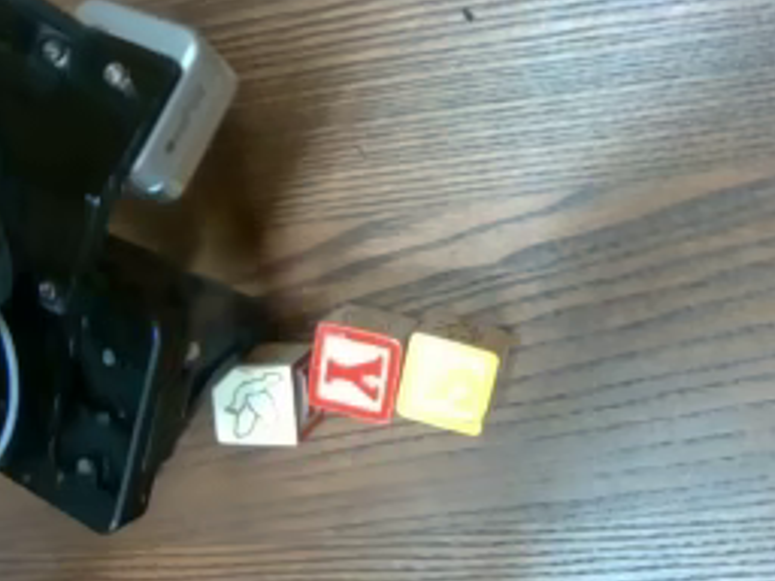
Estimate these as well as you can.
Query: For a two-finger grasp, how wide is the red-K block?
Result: 1.1 inches wide.
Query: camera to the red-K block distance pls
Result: Somewhere near 12.6 inches.
